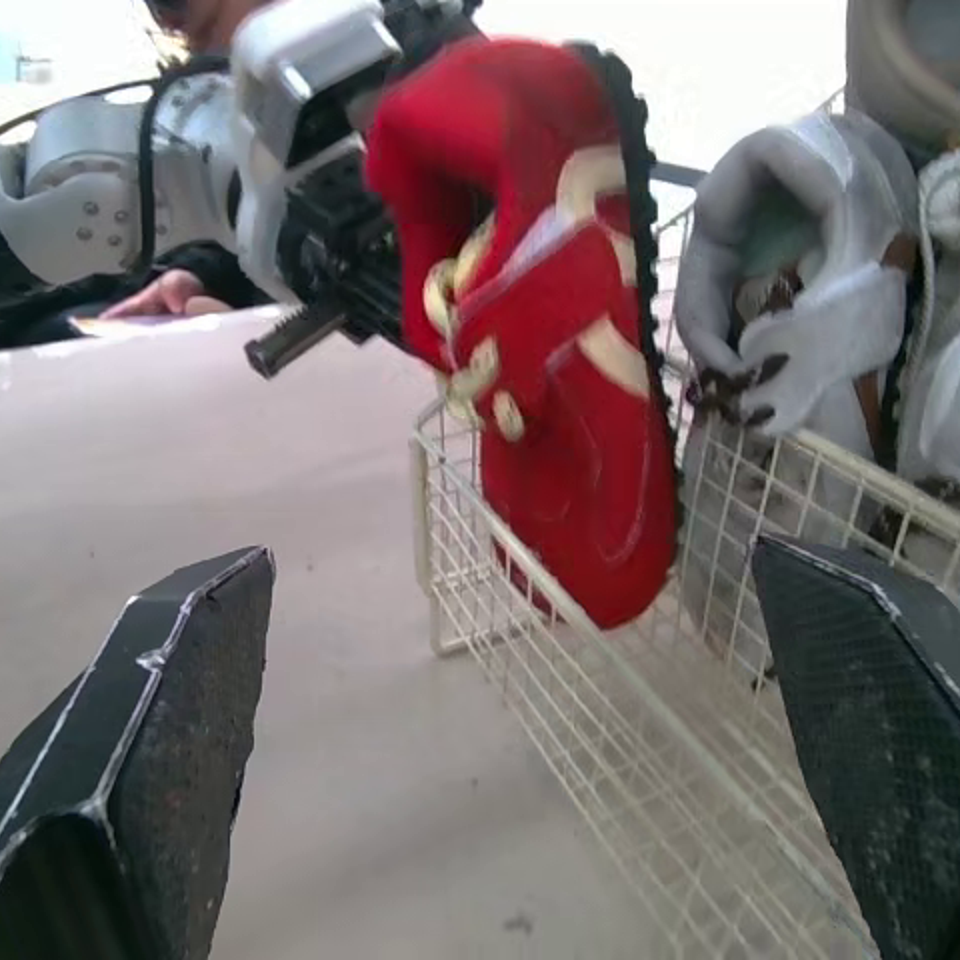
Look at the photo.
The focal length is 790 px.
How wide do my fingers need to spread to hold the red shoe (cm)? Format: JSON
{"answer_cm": 6}
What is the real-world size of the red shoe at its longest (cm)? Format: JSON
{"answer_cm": 13}
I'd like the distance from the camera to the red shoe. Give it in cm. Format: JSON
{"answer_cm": 18}
